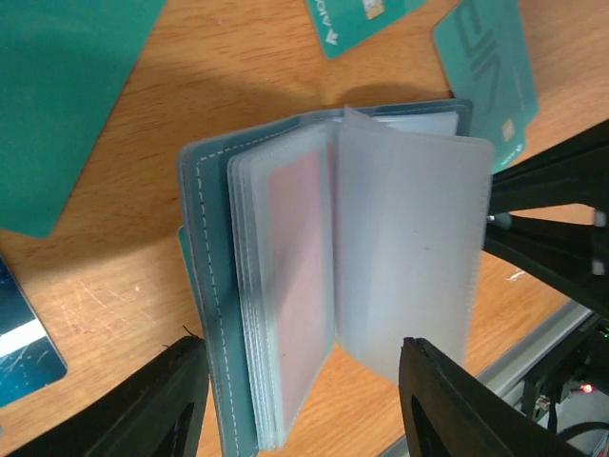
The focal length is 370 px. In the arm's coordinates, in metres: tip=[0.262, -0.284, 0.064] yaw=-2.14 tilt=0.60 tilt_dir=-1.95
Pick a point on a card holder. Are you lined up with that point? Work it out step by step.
Card holder: at (212, 264)
Spot straight below the gripper: (273, 326)
Error right in the image ≈ -0.016 m
Error up in the image ≈ 0.023 m
Image right, in the arm's axes = (cos(yaw), sin(yaw)) = (cos(-2.14), sin(-2.14)) = (-0.539, -0.842)
Image up, in the arm's axes = (-sin(yaw), cos(yaw)) = (0.842, -0.539)
Move = error right · image right + error up · image up = -0.016 · (-0.539, -0.842) + 0.023 · (0.842, -0.539) = (0.028, 0.001) m
New position = tip + move = (0.262, -0.284) + (0.028, 0.001) = (0.290, -0.283) m
Distance to move = √(0.028² + 0.001²) = 0.028 m
Lined up (within 0.02 m)? 0.028 ≥ 0.02, so no
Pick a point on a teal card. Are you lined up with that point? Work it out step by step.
Teal card: at (481, 45)
Spot straight below the gripper: (273, 326)
Error right in the image ≈ 0.129 m
Error up in the image ≈ 0.085 m
Image right, in the arm's axes = (cos(yaw), sin(yaw)) = (cos(-2.14), sin(-2.14)) = (-0.539, -0.842)
Image up, in the arm's axes = (-sin(yaw), cos(yaw)) = (0.842, -0.539)
Move = error right · image right + error up · image up = 0.129 · (-0.539, -0.842) + 0.085 · (0.842, -0.539) = (0.002, -0.154) m
New position = tip + move = (0.262, -0.284) + (0.002, -0.154) = (0.264, -0.438) m
Distance to move = √(0.002² + (-0.154)²) = 0.154 m
Lined up (within 0.02 m)? 0.154 ≥ 0.02, so no
